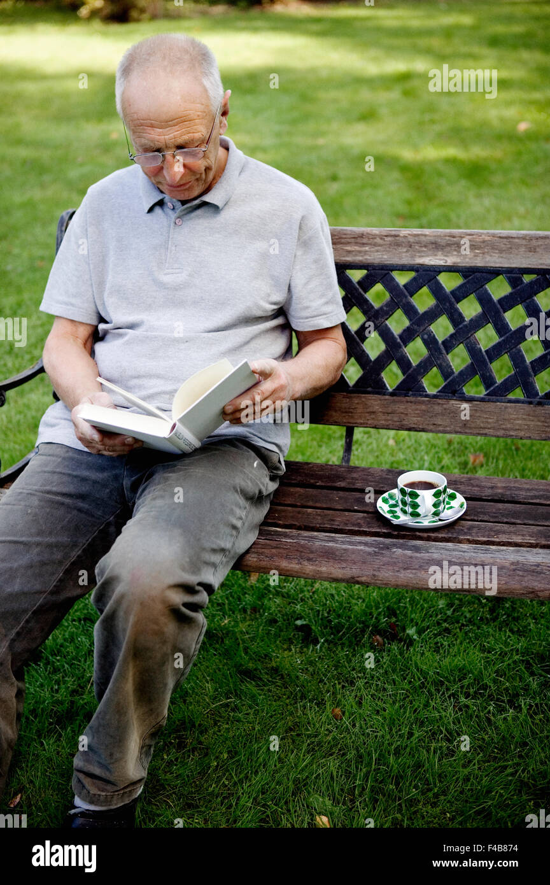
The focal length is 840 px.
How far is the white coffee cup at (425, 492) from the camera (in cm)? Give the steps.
Endpoints: (422, 470), (422, 521)
Actual size ≈ 15.0 cm
Apparent size = 521 − 470 = 51 px
Depth = focal length × actual size / apparent size = 840 × 15.0 / 51 = 247.1 cm
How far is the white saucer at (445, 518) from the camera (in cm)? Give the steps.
Endpoints: (376, 508), (466, 508)
Actual size ≈ 27.4 cm
Apparent size = 466 − 376 = 90 px
Depth = focal length × actual size / apparent size = 840 × 27.4 / 90 = 255.7 cm
